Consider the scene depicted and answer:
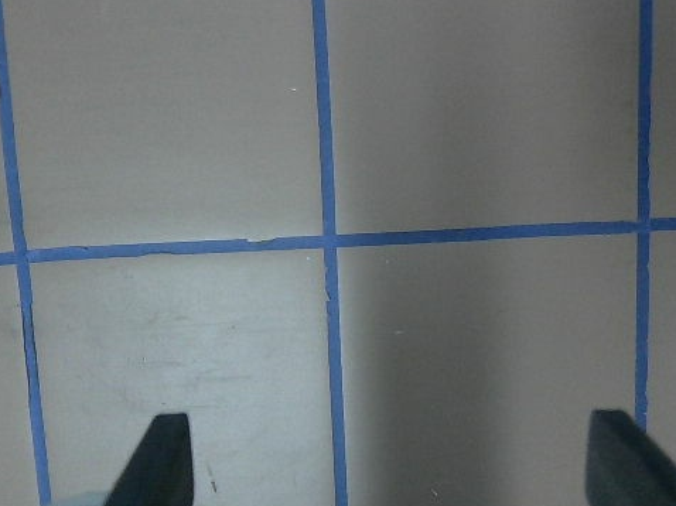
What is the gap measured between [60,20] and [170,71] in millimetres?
89

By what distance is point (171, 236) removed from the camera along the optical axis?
0.507 m

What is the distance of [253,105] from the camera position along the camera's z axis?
1.631 feet

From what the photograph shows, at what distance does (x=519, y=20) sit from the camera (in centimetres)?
48.9

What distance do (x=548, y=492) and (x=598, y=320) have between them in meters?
0.144

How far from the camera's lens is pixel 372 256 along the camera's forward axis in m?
0.507

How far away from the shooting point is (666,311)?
508mm

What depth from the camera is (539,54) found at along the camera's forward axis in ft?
1.611

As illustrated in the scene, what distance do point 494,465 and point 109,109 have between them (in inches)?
15.95

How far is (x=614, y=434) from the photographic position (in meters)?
0.129

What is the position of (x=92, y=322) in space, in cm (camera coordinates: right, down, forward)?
(-19.1, 5.5, 51.4)

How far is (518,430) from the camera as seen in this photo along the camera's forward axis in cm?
51.8

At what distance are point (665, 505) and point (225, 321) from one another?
0.430 m

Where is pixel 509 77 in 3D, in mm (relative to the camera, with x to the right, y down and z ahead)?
(127, -131, 493)

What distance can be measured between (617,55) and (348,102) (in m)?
0.201

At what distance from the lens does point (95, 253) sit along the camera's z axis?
0.509m

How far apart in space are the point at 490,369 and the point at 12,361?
0.374m

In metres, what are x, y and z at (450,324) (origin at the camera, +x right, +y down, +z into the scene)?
(0.087, 0.055, 0.511)
